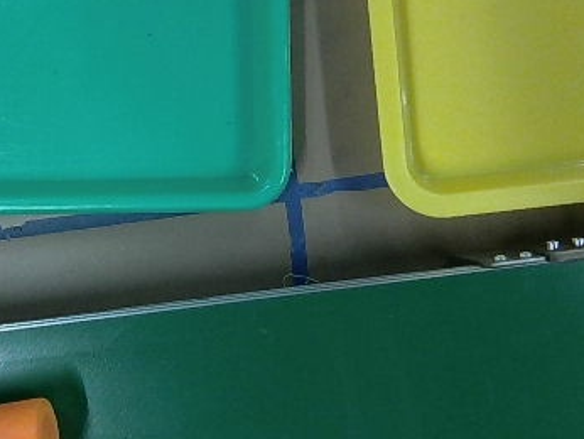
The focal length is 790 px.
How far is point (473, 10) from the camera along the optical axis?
512mm

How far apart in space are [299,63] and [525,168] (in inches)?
6.31

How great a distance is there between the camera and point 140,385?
44.2 cm

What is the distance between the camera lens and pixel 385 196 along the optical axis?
0.52 meters

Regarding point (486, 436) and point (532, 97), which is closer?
point (486, 436)

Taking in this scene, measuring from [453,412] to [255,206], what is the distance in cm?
16.7

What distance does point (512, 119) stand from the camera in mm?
518

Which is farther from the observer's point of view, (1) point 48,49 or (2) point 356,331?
(1) point 48,49

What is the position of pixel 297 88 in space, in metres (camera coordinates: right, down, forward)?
(0.004, -0.084, 0.507)

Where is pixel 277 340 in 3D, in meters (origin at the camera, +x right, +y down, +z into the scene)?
(-0.008, 0.068, 0.444)

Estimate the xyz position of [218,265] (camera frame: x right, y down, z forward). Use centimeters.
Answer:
(-4.8, 3.0, 50.9)

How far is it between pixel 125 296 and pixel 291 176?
133 millimetres

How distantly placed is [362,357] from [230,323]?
7.7 centimetres

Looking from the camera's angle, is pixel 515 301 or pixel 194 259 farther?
pixel 194 259

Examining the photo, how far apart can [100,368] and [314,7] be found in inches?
10.28

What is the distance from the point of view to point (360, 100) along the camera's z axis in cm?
51.1

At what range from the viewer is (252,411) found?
1.462 ft

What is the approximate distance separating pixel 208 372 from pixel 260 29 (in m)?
0.21

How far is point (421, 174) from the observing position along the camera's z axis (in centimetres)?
51.0

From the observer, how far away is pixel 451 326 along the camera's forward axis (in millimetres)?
451

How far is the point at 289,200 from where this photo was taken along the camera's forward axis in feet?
1.67
